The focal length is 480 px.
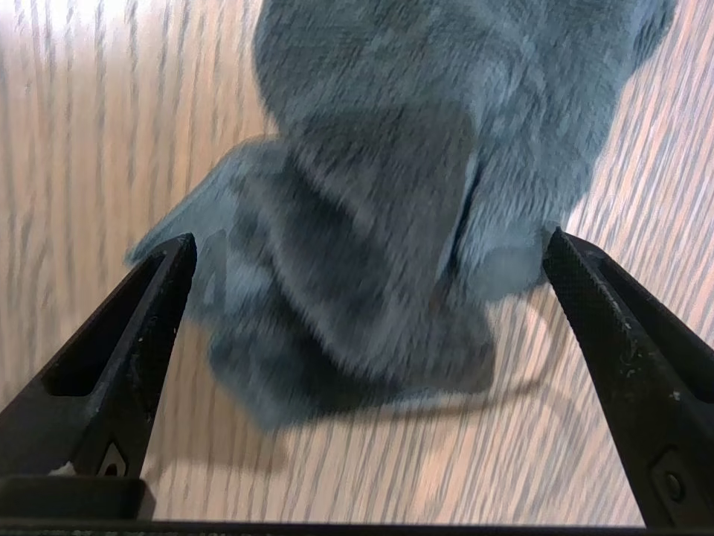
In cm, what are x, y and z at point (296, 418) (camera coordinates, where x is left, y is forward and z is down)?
(2.4, 17.8, 5.6)

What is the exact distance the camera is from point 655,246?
7.56 inches

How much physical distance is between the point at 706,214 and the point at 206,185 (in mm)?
192

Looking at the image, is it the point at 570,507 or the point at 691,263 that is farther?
the point at 570,507

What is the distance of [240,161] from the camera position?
0.158 meters

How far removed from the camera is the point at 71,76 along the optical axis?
0.160 metres

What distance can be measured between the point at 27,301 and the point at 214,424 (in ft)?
0.302

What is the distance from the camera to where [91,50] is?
158 millimetres

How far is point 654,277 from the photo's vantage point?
0.195 m

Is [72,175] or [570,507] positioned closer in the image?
[72,175]

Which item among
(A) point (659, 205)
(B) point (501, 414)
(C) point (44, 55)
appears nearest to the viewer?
(C) point (44, 55)

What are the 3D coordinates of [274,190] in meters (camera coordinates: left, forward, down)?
(0.026, 0.143, -0.024)

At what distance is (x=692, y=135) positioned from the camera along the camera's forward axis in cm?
18.0

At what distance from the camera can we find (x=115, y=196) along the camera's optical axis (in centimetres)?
17.4

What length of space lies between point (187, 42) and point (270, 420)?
13.8 centimetres

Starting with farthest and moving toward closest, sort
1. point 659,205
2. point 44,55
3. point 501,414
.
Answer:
1. point 501,414
2. point 659,205
3. point 44,55

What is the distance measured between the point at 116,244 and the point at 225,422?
0.291 ft

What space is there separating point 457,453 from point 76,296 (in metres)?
0.177

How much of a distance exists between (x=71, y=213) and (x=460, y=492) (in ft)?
0.682

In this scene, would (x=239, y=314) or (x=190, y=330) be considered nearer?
(x=239, y=314)

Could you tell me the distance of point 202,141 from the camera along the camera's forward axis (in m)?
0.169

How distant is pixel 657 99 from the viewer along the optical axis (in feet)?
0.572

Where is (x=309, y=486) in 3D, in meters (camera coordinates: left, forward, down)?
(0.023, 0.219, 0.101)
